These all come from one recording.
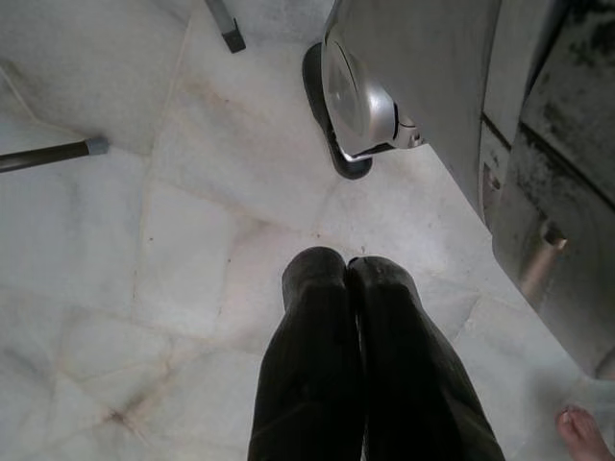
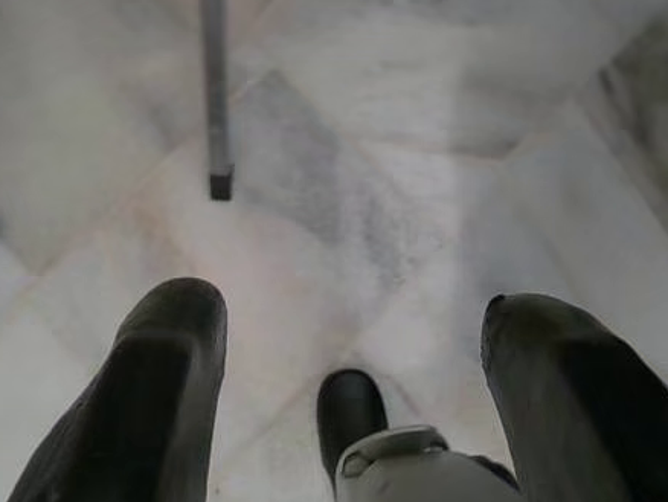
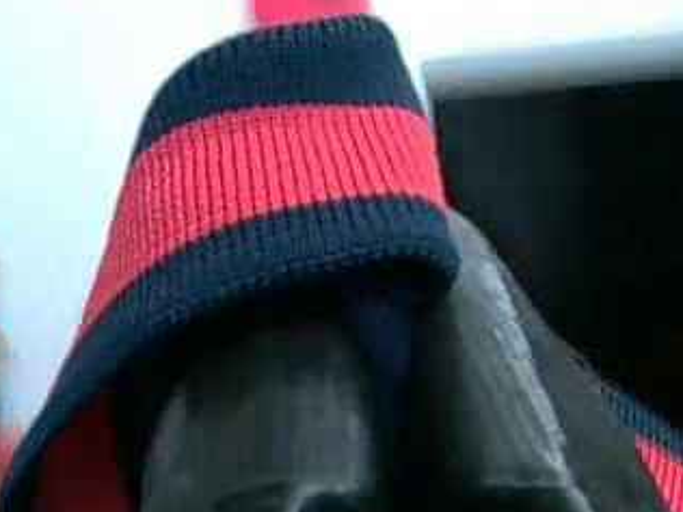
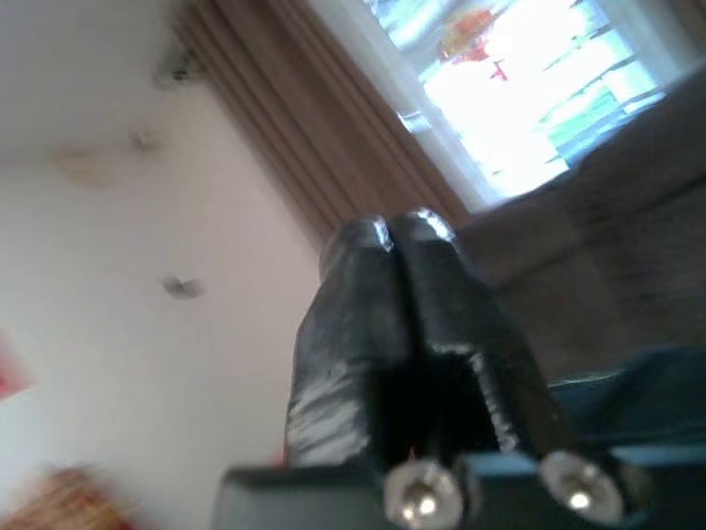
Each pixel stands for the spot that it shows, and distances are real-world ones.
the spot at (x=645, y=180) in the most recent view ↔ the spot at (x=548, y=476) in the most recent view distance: 92 centimetres.
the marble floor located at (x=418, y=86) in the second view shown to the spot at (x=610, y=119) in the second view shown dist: 22 centimetres.
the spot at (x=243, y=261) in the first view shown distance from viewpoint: 64 centimetres.
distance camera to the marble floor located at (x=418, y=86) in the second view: 69 centimetres.
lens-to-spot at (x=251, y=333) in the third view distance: 6 centimetres.
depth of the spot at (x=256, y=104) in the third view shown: 7 centimetres.
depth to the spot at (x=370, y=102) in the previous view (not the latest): 7 centimetres.
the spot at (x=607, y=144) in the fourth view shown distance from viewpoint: 83 centimetres.
